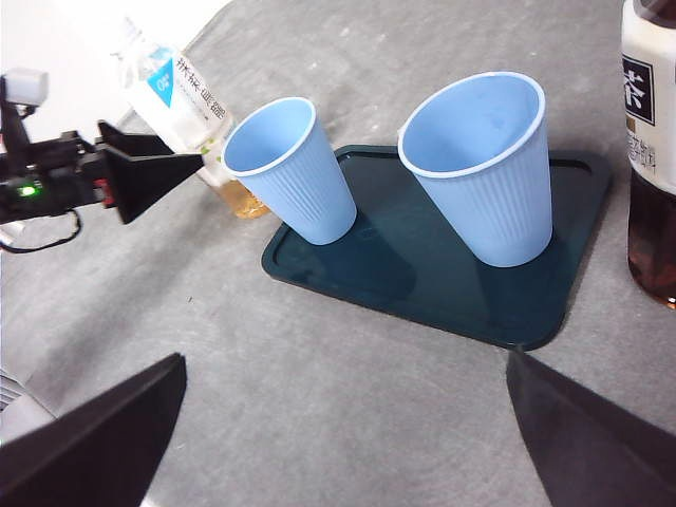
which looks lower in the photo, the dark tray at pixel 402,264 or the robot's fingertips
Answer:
The robot's fingertips
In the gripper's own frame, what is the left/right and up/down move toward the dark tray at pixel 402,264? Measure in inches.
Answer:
1.7 inches to the right, then 2.8 inches down
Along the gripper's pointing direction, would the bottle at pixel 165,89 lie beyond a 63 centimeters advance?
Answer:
No
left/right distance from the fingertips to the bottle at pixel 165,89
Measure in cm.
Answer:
15.1 centimeters to the left
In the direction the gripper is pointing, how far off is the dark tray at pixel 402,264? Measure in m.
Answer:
Roughly 0.239 meters
